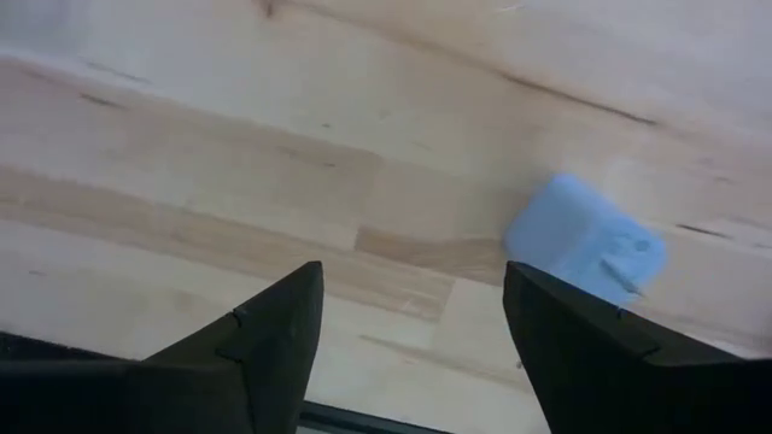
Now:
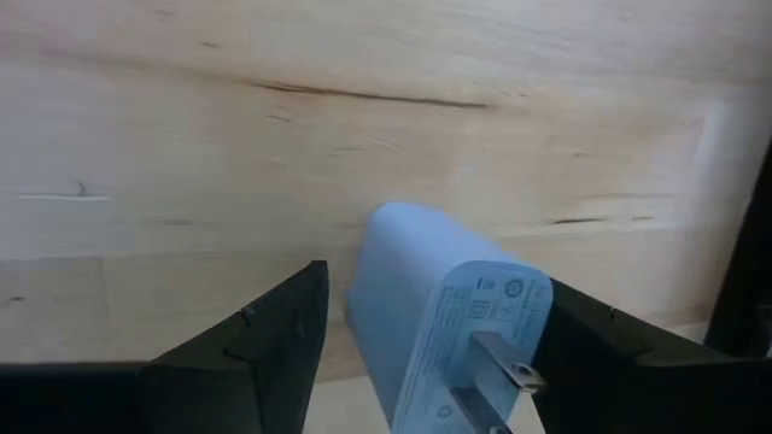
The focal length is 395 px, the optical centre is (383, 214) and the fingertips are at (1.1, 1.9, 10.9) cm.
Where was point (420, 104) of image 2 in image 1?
[605, 110]
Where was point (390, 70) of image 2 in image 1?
[592, 83]
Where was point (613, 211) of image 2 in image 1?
[740, 233]
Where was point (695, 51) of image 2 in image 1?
out of view
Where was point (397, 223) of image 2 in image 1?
[566, 187]
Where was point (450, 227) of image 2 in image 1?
[603, 199]
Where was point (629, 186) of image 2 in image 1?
[758, 216]
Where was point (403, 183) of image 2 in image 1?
[575, 162]
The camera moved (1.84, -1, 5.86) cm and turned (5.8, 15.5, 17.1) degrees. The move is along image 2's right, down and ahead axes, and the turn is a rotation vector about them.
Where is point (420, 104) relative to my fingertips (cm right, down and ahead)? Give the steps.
In image 1: (605, 110)
Lens distortion: small, but the shift is too small to rely on once the turn is undone
Depth by eye ≈ 10.3 cm
Right of the camera = (x - centre x) * depth / focal length = (420 - 383) * 10.3 / 395 = 1.0 cm
Down from the camera = (y - centre y) * depth / focal length = (104 - 214) * 10.3 / 395 = -2.9 cm
Offset = (right, down, depth) - fingertips = (1.0, -2.9, 10.3) - (1.1, 1.9, 10.9) = (-0.1, -4.8, -0.6) cm
Would closing now pinch that exact spot? no
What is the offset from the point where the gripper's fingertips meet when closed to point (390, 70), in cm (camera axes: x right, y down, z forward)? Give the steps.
In image 1: (592, 83)
Lens distortion: small
With the camera's turn undone = (592, 83) rotated by (-5.8, -15.5, -17.1) degrees = (432, 100)
Shift in x = 432 - 390 = 42 px
Pixels from centre = 432 - 383 = 49 px
Depth = (focal length * move right - pixels from centre * move ahead) / shift = (395 * 1.84 - 49 * 5.86) / 42 = (726.8 - 287.14) / 42 = 439.66 / 42 = 10.5 cm
Right of the camera = (x - centre x) * depth / focal length = (390 - 383) * 10.5 / 395 = 0.2 cm
Down from the camera = (y - centre y) * depth / focal length = (70 - 214) * 10.5 / 395 = -3.8 cm
Offset = (right, down, depth) - fingertips = (0.2, -3.8, 10.5) - (1.1, 1.9, 10.9) = (-0.9, -5.7, -0.4) cm
Would closing now pinch that exact spot? no
